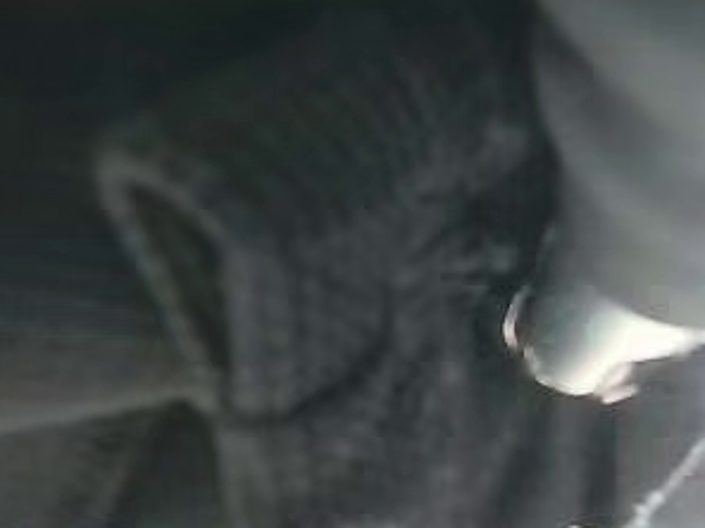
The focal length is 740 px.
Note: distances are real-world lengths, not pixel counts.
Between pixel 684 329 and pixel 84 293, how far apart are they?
0.212ft

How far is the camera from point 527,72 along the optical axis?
78mm

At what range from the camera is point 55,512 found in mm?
78

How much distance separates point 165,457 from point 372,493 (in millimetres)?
22

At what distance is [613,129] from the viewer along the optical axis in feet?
0.235

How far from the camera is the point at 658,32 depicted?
0.063 m

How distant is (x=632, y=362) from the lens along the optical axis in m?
0.098

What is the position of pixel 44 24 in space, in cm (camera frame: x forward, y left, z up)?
(7.7, 2.8, 2.1)

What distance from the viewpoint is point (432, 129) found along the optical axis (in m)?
0.072

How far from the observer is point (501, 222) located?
0.085m

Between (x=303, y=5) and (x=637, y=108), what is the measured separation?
1.37 inches

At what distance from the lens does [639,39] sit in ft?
0.212

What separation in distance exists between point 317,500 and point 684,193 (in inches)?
1.89

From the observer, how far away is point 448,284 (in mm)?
82

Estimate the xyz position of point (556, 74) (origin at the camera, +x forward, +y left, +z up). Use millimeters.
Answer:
(74, -20, 19)

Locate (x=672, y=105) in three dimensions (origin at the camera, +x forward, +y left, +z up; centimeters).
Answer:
(6.5, -2.8, 1.4)
